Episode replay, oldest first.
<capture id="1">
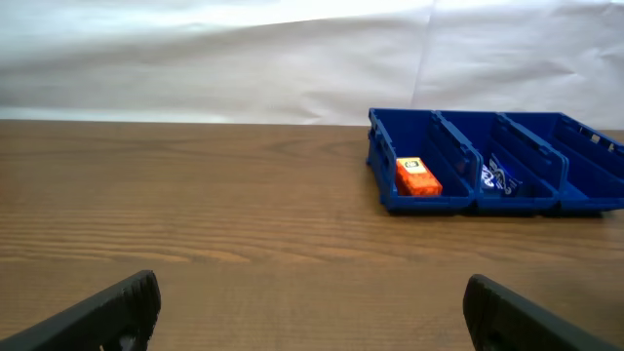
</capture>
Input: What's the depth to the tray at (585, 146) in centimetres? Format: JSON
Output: {"result_cm": 41.4}
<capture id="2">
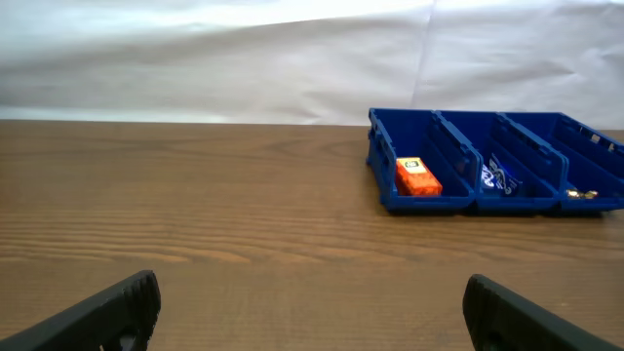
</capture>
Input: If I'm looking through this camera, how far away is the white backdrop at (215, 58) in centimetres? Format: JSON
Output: {"result_cm": 54.2}
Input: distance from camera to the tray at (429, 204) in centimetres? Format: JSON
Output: {"result_cm": 36.5}
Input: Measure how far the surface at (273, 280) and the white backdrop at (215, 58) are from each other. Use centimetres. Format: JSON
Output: {"result_cm": 40.6}
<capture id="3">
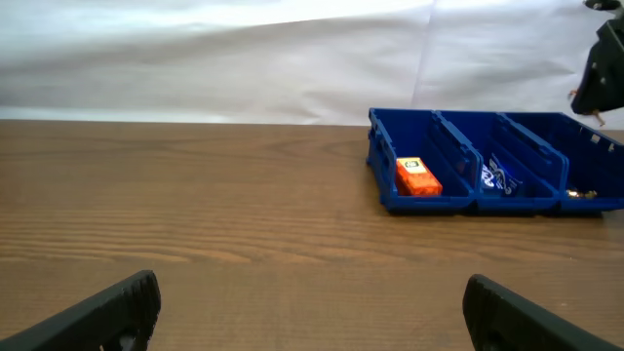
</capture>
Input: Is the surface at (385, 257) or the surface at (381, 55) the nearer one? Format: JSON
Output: {"result": "surface at (385, 257)"}
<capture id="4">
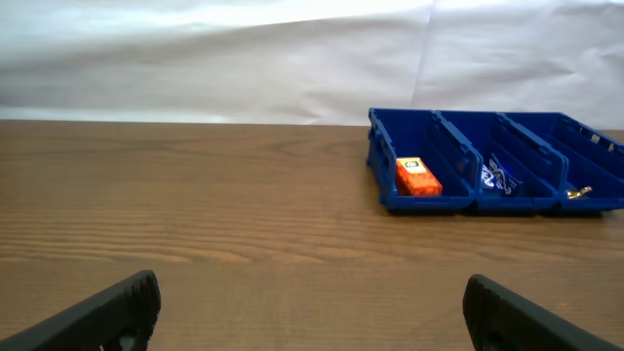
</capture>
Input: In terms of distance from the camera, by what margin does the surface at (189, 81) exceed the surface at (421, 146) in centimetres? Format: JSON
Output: {"result_cm": 8.0}
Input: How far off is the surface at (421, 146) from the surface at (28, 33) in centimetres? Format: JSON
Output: {"result_cm": 66.6}
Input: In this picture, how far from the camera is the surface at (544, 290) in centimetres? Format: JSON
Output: {"result_cm": 29.7}
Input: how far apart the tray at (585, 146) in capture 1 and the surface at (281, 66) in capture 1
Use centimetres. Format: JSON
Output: {"result_cm": 45.8}
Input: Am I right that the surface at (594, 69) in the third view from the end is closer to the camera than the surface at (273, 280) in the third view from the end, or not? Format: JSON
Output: {"result": false}
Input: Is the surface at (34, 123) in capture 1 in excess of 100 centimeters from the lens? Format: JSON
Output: {"result": false}
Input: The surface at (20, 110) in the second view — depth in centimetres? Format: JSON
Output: {"result_cm": 58.6}
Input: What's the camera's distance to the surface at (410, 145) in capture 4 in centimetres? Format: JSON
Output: {"result_cm": 48.2}
